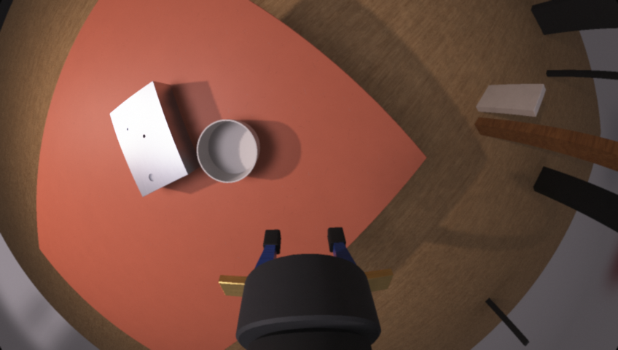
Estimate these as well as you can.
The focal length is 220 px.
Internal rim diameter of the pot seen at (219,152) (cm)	10.8 cm
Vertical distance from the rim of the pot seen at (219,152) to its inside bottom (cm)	5.0 cm
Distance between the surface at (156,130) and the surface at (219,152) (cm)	13.5 cm
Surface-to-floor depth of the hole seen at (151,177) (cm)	0.4 cm
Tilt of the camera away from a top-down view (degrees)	16°
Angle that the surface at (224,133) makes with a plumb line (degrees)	90°
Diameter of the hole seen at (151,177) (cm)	1.5 cm
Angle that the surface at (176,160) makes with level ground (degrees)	1°
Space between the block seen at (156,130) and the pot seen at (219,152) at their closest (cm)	2.4 cm
